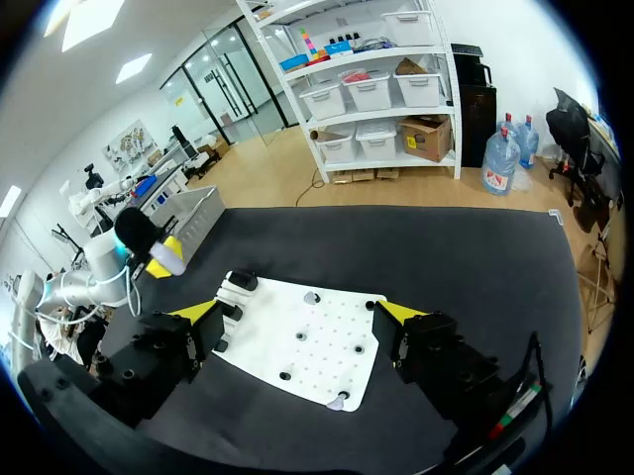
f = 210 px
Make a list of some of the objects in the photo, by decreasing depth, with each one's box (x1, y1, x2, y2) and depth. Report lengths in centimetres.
cardboard box: [332, 170, 353, 184]; 179.4 cm
cardboard box: [353, 169, 374, 182]; 169.7 cm
white storage bin: [316, 124, 359, 164]; 159.2 cm
cardboard box: [376, 168, 399, 179]; 156.7 cm
white metal shelf: [325, 146, 456, 172]; 141.8 cm
white storage bin: [356, 122, 396, 161]; 136.5 cm
white storage bin: [299, 81, 346, 120]; 122.5 cm
cardboard box: [399, 115, 453, 162]; 119.6 cm
white metal shelf: [306, 96, 455, 129]; 110.3 cm
white storage bin: [343, 72, 391, 112]; 107.6 cm
white storage bin: [393, 73, 440, 107]; 93.4 cm
gray plastic crate: [150, 186, 225, 263]; 49.2 cm
white perforated board: [215, 277, 385, 412]; 24.5 cm

